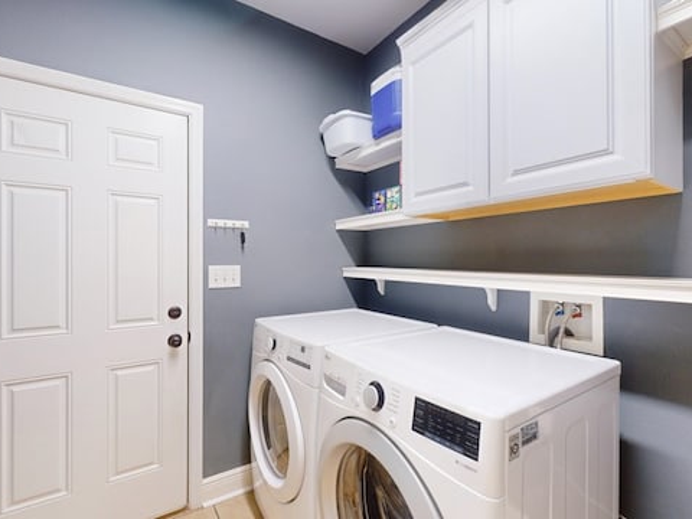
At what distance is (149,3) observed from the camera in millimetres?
1698

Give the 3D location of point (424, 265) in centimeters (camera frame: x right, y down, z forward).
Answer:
(42, 4, 196)

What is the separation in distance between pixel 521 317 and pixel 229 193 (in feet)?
4.94

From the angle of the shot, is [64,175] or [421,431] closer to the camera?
[421,431]

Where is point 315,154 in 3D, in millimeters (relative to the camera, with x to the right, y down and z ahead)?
(-187, -628, 2183)

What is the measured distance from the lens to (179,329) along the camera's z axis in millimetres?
1781

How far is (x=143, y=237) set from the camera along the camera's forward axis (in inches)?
66.5

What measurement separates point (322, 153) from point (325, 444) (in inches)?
64.2

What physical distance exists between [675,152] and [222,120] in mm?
1839

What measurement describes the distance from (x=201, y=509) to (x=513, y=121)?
219 cm

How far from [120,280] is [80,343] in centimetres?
30

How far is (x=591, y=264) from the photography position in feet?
4.18

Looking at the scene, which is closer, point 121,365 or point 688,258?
point 688,258

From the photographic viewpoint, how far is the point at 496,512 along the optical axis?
686 mm

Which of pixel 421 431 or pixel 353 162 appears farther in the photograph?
pixel 353 162

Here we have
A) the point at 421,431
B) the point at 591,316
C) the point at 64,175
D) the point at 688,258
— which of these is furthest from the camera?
the point at 64,175

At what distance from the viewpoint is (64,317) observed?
153cm

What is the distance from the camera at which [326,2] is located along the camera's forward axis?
1902 mm

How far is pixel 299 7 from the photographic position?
195 centimetres

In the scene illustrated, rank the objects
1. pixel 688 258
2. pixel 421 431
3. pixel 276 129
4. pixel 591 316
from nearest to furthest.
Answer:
pixel 421 431 → pixel 688 258 → pixel 591 316 → pixel 276 129

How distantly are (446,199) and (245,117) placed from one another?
1.22m

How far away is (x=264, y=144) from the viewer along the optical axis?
2.01m

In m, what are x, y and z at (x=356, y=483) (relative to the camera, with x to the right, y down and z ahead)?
(0.03, 0.73, 1.18)
